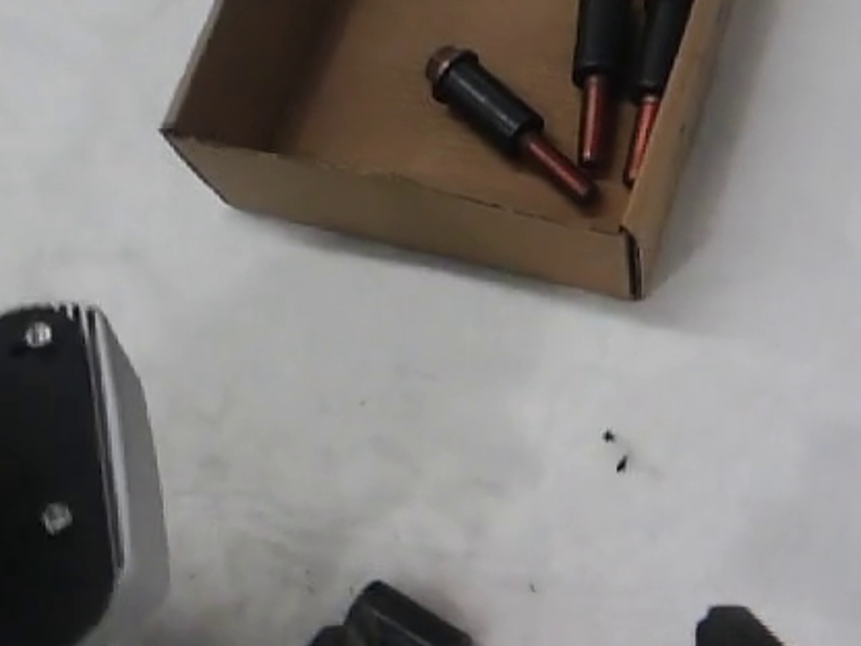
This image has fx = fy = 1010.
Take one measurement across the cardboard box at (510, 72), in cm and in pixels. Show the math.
Physical span: about 15.3 cm
Opposite edges: (216, 4), (695, 115)
Span in pixels = sqrt((695 - 216)^2 + (115 - 4)^2) = 492 px
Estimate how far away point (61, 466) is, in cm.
18.2
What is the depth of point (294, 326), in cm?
33.1
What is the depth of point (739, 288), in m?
0.318
